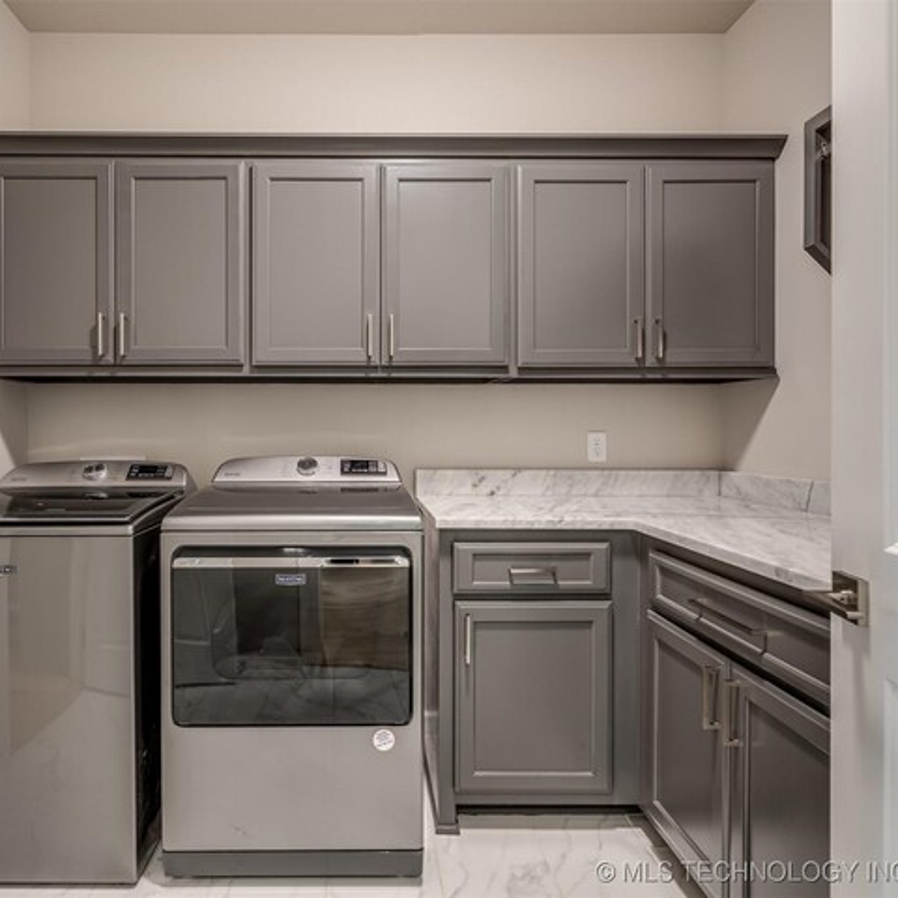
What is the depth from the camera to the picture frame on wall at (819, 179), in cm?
163.0
